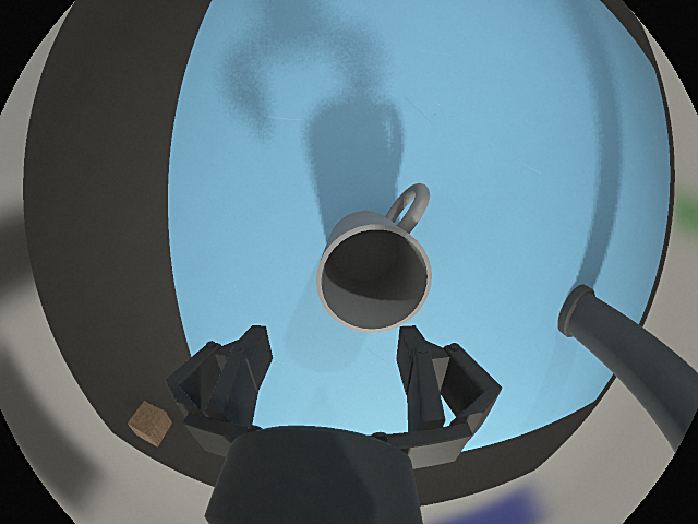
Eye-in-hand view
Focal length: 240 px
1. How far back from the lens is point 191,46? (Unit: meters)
Approx. 0.666 metres
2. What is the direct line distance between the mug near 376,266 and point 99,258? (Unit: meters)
Approx. 1.980 metres
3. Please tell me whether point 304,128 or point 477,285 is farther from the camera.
Point 477,285
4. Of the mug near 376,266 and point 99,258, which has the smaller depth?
The mug near 376,266
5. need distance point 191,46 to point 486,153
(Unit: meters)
Approx. 1.506 metres
